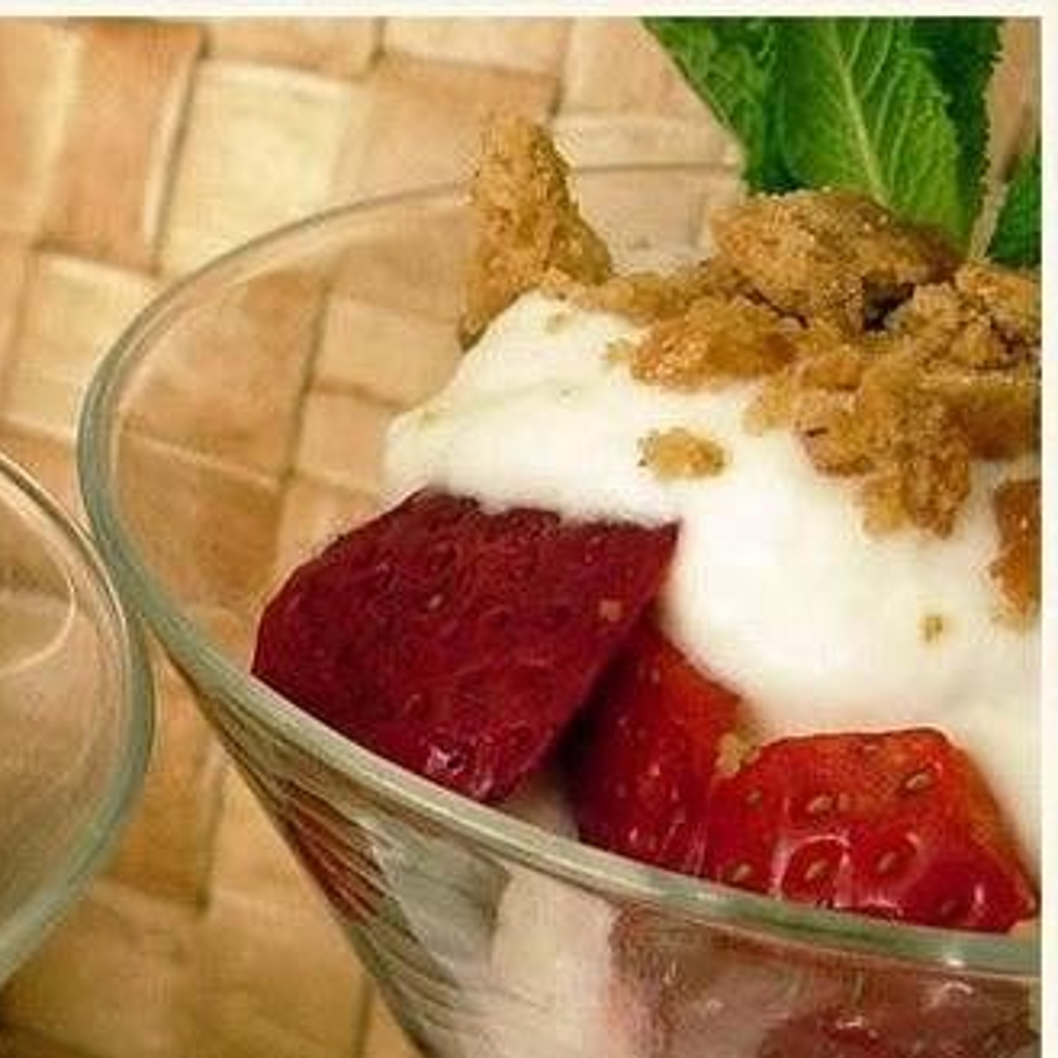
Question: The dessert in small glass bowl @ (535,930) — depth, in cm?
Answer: 30.0 centimeters

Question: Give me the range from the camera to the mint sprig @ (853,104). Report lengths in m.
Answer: 0.335 meters

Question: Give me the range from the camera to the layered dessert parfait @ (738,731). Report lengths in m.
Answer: 0.308 meters

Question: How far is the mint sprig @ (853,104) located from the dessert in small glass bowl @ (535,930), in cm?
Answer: 7.8 centimeters

